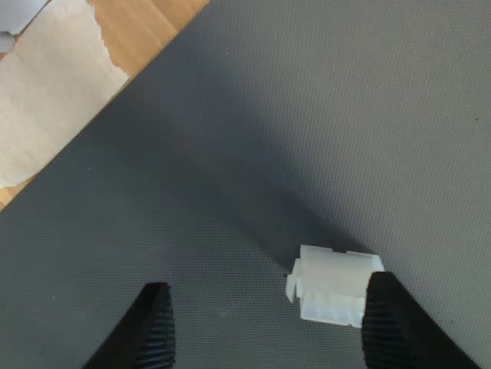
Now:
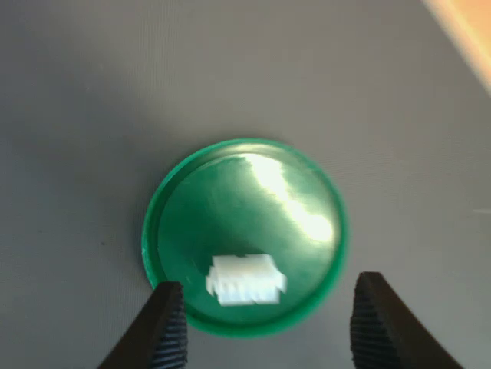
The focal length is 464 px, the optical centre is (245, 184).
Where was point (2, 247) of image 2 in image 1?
[410, 137]
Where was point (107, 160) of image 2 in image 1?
out of view
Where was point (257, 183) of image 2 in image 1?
out of view
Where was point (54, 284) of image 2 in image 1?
[470, 199]
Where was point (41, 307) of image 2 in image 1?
[442, 230]
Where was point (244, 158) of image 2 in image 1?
out of view
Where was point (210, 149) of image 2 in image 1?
out of view
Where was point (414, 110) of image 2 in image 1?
out of view
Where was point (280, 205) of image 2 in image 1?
out of view
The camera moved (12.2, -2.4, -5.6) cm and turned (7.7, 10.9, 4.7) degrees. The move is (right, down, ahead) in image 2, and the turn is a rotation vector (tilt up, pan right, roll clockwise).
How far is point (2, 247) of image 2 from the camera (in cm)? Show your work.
In image 1: (410, 137)
Lens distortion: small
Without the rotation = (410, 137) rotated by (-7.7, -10.9, -4.7) degrees = (313, 191)
Parallax in x = 313 - 2 = 311 px
Pixels from centre = 313 - 245 = 68 px
Depth = (focal length * move right - pixels from centre * move ahead) / parallax = (464 * 12.2 - 68 * (-5.6)) / 311 = (5660.8 - (-380.8)) / 311 = 6041.6 / 311 = 19.4 cm
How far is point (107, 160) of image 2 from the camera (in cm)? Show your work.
In image 1: out of view, so can't triangulate
Depth by eye: about 19.3 cm
